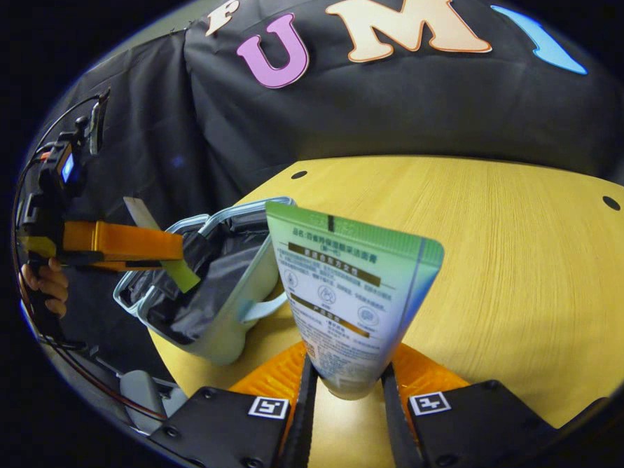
<question>What's the camera's distance to the surface at (363, 305)?
[A] 2.4 cm
[B] 3.7 cm
[C] 5.8 cm
[D] 9.1 cm</question>
<answer>C</answer>
<question>What's the distance to the green-and-white tube at (349, 300) from the camera position?
[A] 6.0 cm
[B] 12.8 cm</question>
<answer>A</answer>
<question>Depth of the counter at (528, 265) from the viewer?
[A] 18.8 cm
[B] 27.7 cm
[C] 40.9 cm</question>
<answer>A</answer>
